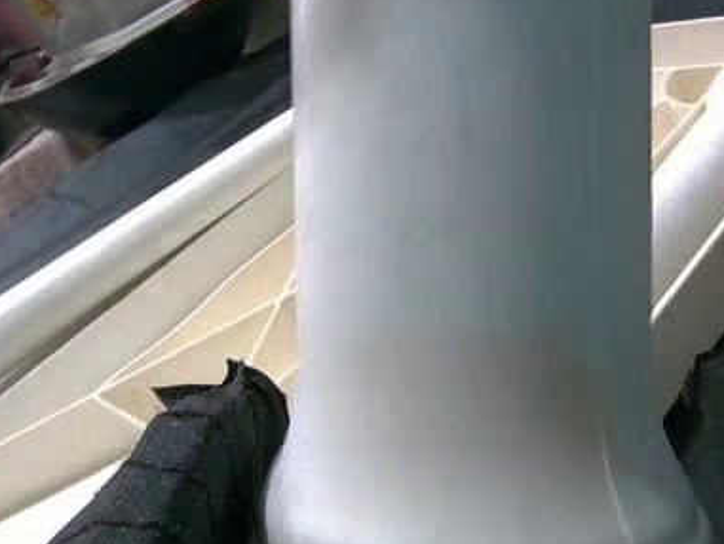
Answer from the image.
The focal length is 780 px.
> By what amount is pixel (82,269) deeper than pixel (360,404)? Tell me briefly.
by 35.2 cm
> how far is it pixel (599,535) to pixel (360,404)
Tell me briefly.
They're about 2.4 cm apart.
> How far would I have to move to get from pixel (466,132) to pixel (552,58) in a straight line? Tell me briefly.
Around 1.0 cm.
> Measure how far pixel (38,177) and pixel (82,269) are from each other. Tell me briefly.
I get 83.9 cm.
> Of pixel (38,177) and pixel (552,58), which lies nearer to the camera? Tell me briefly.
The closer one is pixel (552,58).
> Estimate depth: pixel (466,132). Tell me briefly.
Around 6.7 cm.
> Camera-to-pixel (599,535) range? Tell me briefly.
Roughly 6.4 cm.
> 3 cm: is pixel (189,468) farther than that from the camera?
Yep.
